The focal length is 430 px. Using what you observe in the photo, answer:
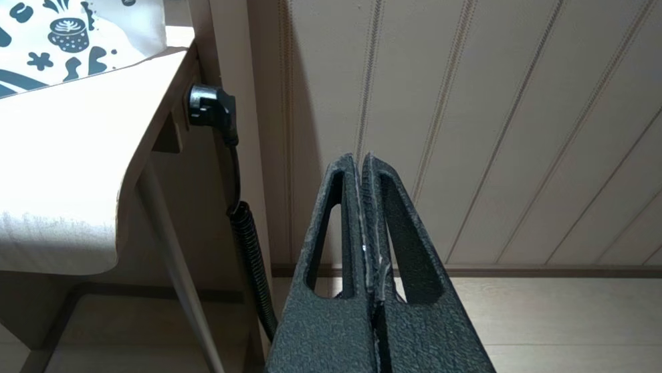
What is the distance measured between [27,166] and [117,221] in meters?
0.070

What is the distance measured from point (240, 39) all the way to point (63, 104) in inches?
9.88

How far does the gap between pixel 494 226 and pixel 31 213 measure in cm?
94.7

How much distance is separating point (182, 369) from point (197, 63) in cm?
79.2

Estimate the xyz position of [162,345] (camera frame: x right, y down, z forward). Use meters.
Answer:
(-0.394, 0.369, 0.996)

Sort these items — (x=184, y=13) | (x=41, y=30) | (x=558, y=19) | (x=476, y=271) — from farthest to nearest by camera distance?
(x=476, y=271) → (x=558, y=19) → (x=184, y=13) → (x=41, y=30)

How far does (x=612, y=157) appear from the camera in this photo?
844 millimetres

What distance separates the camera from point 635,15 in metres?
0.625

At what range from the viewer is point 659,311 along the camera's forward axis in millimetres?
1083

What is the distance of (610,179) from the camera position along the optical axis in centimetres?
89.6

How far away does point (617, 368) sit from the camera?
98.6 centimetres

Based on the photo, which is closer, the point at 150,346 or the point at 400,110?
the point at 400,110

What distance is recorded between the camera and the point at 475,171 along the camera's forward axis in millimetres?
868

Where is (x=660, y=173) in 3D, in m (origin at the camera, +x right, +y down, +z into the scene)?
(0.666, -0.027, 0.883)

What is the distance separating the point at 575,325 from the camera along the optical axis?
1.057m

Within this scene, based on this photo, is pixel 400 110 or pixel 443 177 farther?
pixel 443 177

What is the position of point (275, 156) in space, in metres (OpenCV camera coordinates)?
(-0.108, -0.059, 0.830)

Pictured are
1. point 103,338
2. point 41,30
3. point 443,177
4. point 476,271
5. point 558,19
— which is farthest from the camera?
point 476,271

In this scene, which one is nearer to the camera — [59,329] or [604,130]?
[604,130]

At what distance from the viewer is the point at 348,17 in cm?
61.6

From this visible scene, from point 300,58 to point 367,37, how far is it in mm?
106

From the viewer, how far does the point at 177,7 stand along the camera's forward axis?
1.282 feet

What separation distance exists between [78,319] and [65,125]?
3.004 ft
